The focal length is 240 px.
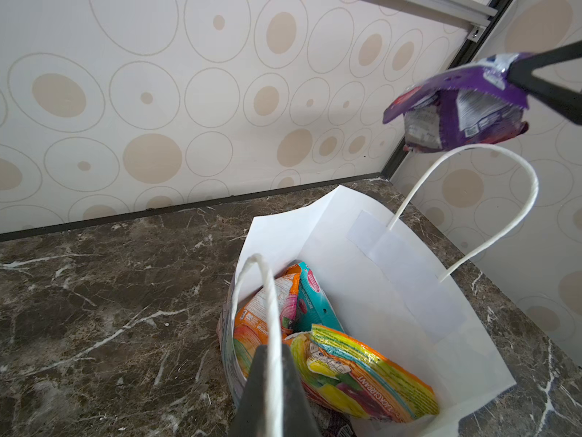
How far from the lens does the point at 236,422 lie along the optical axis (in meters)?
0.061

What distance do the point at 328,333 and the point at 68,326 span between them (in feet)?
1.228

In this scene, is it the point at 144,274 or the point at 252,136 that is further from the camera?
the point at 252,136

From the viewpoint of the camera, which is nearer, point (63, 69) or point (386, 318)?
point (386, 318)

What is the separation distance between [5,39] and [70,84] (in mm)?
67

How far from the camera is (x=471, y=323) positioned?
7.82 inches

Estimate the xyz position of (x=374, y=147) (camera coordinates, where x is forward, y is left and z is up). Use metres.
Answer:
(0.802, -0.262, 0.212)

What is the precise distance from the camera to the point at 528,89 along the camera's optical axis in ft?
0.749

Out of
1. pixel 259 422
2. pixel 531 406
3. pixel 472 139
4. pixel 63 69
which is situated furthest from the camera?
pixel 531 406

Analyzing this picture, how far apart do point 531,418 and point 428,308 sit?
444 mm

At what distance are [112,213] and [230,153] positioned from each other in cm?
27.4

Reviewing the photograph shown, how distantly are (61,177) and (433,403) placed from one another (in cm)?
57.5

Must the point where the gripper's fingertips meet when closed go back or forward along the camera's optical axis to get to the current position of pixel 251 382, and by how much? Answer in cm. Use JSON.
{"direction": "back", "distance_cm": 2.2}

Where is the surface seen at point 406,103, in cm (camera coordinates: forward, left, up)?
(25.6, -11.6, 10.9)

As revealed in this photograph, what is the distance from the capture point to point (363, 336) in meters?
0.295

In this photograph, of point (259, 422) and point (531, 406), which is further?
point (531, 406)

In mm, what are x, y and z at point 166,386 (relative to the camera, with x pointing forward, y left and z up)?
(318, 169, -213)

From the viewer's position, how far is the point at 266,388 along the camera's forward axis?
72 millimetres

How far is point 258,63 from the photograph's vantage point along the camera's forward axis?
0.435m

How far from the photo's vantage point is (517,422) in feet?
1.455

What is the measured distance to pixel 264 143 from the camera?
1.874 ft

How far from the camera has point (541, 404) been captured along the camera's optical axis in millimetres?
480

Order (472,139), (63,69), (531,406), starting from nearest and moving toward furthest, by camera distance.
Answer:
(472,139) → (63,69) → (531,406)

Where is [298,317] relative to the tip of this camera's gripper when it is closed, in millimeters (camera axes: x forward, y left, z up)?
(224, -16, -70)

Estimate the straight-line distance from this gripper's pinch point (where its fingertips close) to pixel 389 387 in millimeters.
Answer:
151

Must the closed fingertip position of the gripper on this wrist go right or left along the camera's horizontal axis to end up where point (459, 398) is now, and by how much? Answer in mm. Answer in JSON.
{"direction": "right", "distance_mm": 137}

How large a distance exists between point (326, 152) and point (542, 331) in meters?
0.690
